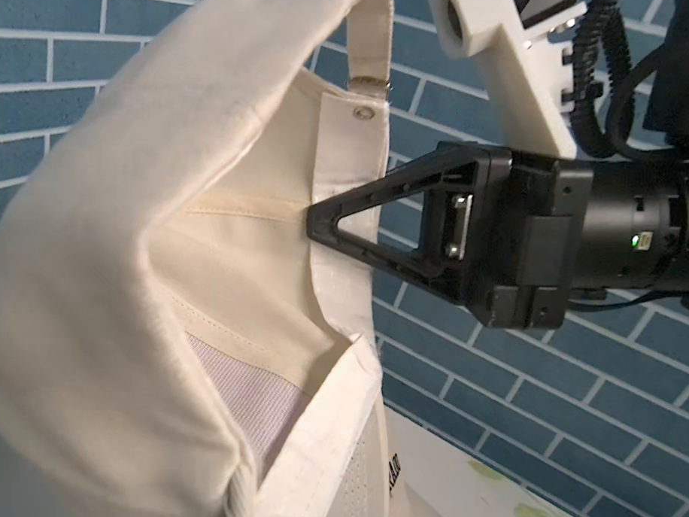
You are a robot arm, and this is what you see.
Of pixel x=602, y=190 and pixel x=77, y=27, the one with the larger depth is pixel x=77, y=27.
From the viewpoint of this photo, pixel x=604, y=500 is 645 mm away.
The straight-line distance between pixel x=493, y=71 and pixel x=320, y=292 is 118 mm.
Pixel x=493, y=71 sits 239 mm from the camera.
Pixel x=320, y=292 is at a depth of 219 mm.
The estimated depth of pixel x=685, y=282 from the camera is 254 mm.
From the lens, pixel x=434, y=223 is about 246 mm away.
